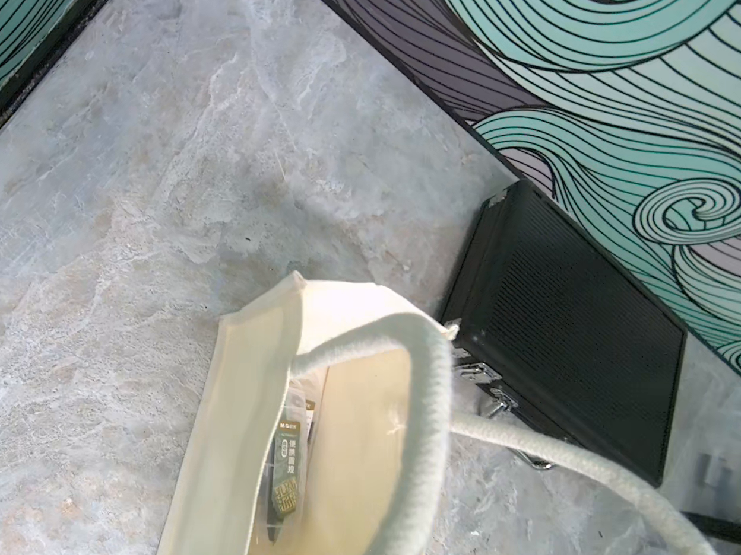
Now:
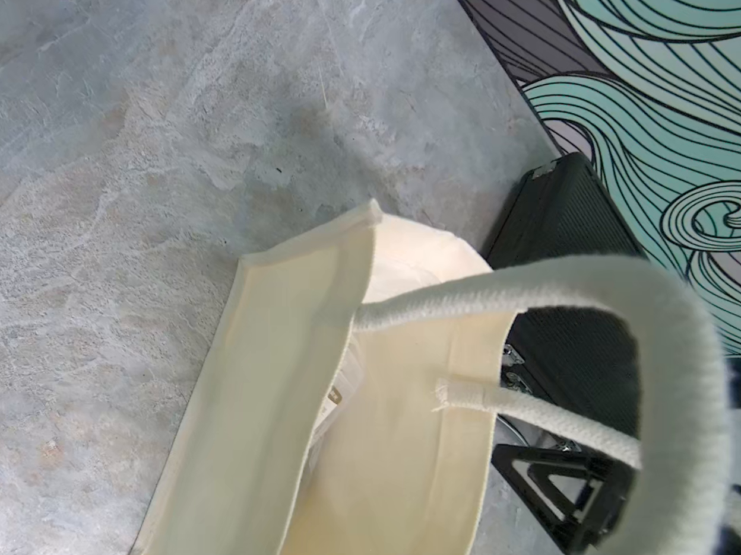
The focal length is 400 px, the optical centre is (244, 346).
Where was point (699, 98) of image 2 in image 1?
[635, 114]
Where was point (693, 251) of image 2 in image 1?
[673, 246]
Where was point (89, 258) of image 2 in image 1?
[90, 338]
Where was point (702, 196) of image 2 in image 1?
[665, 196]
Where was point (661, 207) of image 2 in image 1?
[630, 210]
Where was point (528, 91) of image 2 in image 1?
[478, 128]
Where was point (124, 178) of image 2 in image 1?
[114, 268]
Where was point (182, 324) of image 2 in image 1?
[174, 383]
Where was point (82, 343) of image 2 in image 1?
[89, 410]
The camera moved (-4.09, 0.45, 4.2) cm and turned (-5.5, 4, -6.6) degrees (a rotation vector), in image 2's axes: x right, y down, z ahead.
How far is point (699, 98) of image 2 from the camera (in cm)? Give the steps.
Match in image 1: (635, 114)
Lens distortion: small, but non-square pixels can throw off triangulation
Depth ≈ 43.4 cm
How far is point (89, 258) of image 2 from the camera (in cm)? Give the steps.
Match in image 1: (90, 338)
Lens distortion: small
Corrected for the turn = (90, 338) rotated by (5.5, -4, 6.6) degrees = (60, 279)
Disparity in x = 60 − 89 = -29 px
Pixels from centre = 60 − 244 = -184 px
Depth = (focal length × move right − pixels from centre × move ahead) ÷ disparity = (400 × (-4.09) − (-184) × 4.2) ÷ (-29) = (-1636 − (-772.8)) ÷ (-29) = -863.2 ÷ (-29) = 29.8 cm
